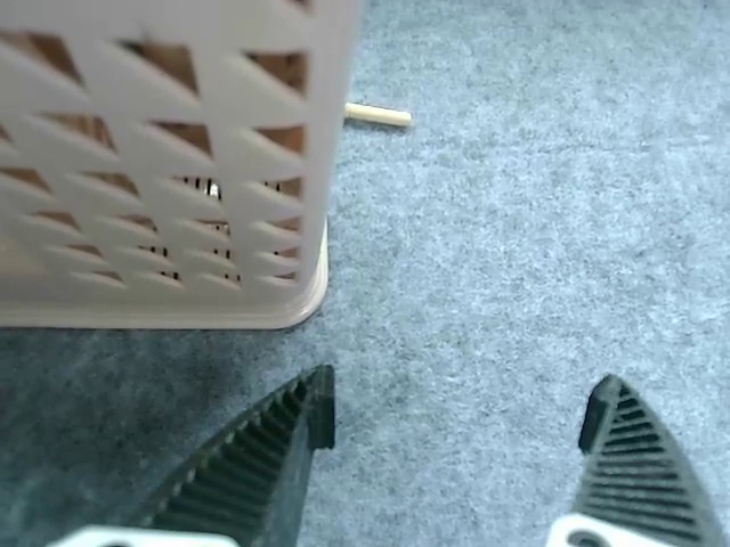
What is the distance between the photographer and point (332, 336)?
0.177m

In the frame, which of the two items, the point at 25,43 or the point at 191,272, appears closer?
the point at 25,43

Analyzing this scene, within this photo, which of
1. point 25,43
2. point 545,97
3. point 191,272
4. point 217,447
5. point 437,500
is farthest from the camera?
point 545,97

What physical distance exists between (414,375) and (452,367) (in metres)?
0.014

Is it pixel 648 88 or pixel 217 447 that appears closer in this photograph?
pixel 217 447

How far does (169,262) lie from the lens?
0.133m

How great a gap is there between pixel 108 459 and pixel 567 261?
6.85 inches

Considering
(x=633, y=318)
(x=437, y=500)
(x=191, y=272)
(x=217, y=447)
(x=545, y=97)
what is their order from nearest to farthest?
(x=217, y=447)
(x=191, y=272)
(x=437, y=500)
(x=633, y=318)
(x=545, y=97)

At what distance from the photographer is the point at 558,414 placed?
180mm

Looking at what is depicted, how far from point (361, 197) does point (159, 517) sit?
0.470 feet

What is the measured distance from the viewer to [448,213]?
8.04 inches

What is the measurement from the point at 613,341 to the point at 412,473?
9.2 cm

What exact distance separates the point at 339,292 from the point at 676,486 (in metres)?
0.122

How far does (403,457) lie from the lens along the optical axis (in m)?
0.166

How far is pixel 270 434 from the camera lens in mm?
98

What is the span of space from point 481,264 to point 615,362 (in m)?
0.060

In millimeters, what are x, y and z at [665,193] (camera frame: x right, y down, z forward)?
(127, -36, 227)

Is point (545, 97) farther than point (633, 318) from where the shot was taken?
Yes

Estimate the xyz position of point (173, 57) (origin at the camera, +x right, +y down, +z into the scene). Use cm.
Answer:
(-2.9, -3.1, 7.3)

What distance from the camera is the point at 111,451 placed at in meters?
0.153

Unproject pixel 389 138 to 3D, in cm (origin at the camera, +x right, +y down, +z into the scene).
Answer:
(0.6, -5.7, 21.4)

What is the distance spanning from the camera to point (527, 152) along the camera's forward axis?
223mm

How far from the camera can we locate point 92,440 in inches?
6.03
